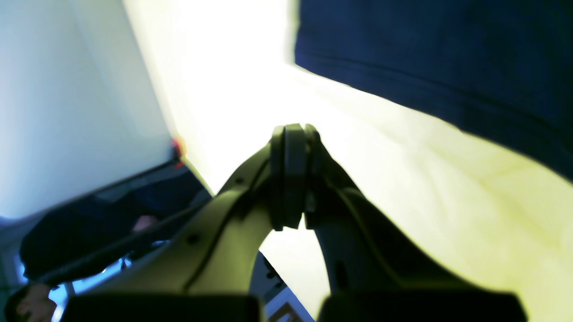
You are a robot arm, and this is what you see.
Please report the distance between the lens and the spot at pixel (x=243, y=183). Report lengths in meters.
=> 0.089
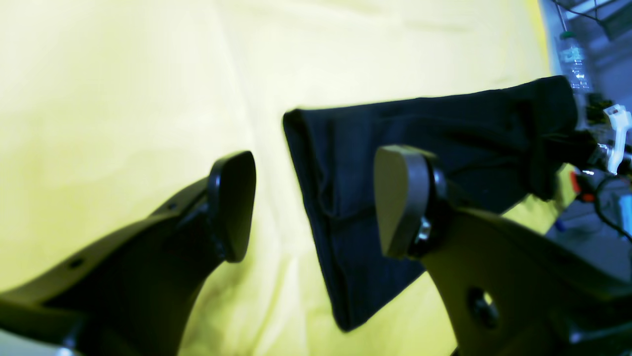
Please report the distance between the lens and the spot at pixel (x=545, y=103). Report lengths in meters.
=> 0.504
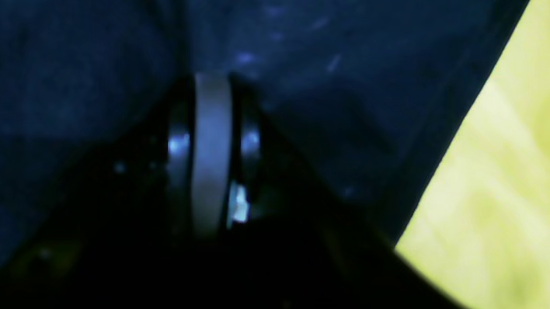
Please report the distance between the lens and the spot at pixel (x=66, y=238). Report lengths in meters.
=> 0.065
